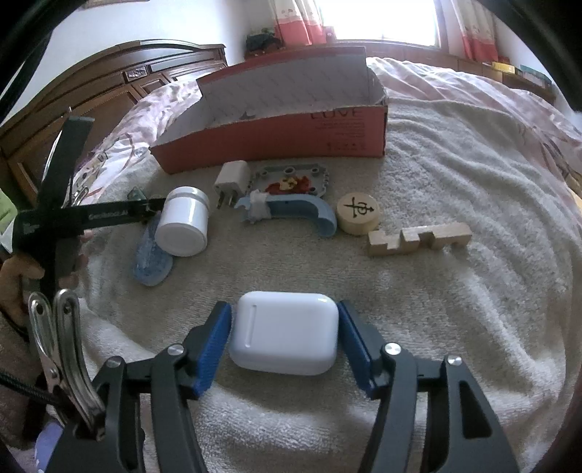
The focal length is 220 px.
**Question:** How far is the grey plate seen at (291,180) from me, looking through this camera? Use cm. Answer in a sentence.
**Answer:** The camera is separated from the grey plate seen at (291,180) by 16.4 centimetres.

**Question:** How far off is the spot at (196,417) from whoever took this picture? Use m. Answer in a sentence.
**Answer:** From the viewpoint of this photo, the spot at (196,417) is 0.081 metres away.

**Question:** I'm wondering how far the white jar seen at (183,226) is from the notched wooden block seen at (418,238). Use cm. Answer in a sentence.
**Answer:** Going straight from the notched wooden block seen at (418,238) to the white jar seen at (183,226) covers 15.4 centimetres.

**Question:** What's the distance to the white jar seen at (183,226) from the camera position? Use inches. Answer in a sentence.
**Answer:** Relative to the camera, the white jar seen at (183,226) sits at a depth of 5.7 inches.

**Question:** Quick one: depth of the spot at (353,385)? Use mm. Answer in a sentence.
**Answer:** The range from the camera to the spot at (353,385) is 94 millimetres.

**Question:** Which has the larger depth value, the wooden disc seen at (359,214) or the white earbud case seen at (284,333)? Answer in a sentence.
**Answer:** Of the wooden disc seen at (359,214) and the white earbud case seen at (284,333), the more distant from the viewpoint is the wooden disc.

